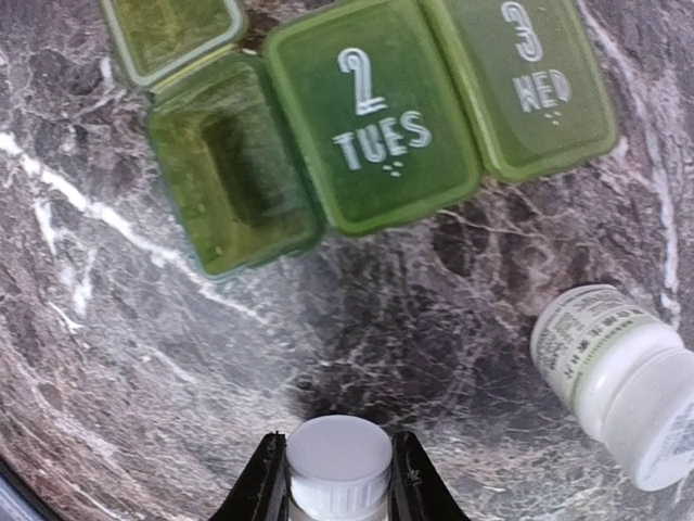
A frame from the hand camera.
[INFO] sensor-to-pixel (646, 119) distance: 2.7 inches
[INFO] pixel (330, 252)–pixel (624, 389) distance: 2.8 inches
[INFO] greater camera distance (pixel (156, 483), pixel (330, 252)): Pixel (156, 483)
[INFO] distance between pixel (101, 182) and pixel (646, 119): 6.1 inches
[INFO] spatial distance pixel (177, 241) to pixel (156, 483): 4.5 inches
[INFO] farther of pixel (177, 241) and pixel (624, 389): Pixel (177, 241)
[INFO] depth at pixel (101, 182): 3.7 inches
[INFO] camera-to-pixel (50, 97) distance: 3.5 inches
